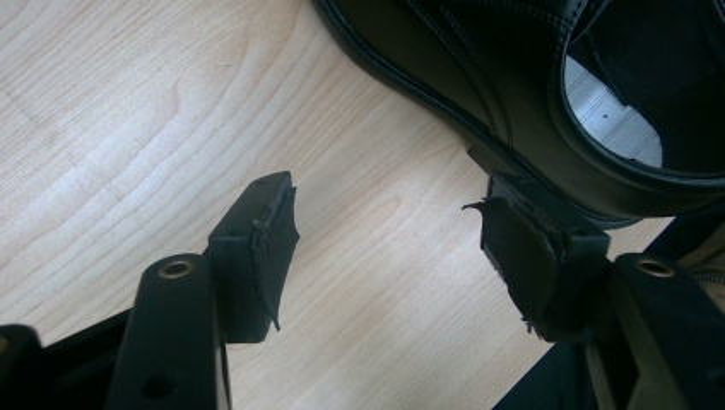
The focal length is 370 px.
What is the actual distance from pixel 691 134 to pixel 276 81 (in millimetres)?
211

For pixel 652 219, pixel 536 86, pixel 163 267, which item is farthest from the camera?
pixel 652 219

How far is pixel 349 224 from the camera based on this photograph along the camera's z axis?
21.2 cm

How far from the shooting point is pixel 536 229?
8.4 centimetres

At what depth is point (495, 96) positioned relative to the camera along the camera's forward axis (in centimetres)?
15.7

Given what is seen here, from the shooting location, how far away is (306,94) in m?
0.21

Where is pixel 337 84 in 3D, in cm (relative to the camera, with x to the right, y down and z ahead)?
(-1.4, -7.0, 21.5)

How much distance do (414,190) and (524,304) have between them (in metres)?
0.13

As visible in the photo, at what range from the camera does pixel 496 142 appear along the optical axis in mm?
184

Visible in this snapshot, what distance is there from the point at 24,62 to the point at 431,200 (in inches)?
9.30

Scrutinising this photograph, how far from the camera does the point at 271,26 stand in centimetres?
21.3

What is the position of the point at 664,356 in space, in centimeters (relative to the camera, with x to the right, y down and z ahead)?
(4.3, 2.1, 5.2)

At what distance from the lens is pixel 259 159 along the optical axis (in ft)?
0.69

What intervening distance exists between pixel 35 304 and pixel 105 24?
157 mm

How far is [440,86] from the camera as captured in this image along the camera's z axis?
0.18m

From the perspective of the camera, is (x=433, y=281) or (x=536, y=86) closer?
(x=536, y=86)

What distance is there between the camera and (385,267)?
0.21m

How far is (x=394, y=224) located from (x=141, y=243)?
14.1cm

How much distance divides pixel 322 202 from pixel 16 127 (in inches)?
6.66

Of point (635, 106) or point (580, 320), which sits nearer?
point (580, 320)

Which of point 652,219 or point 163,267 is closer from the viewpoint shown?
point 163,267

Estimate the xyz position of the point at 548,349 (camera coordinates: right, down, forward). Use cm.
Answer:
(11.1, 8.6, 22.0)

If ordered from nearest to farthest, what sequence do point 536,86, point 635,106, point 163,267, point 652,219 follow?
point 163,267 → point 536,86 → point 635,106 → point 652,219
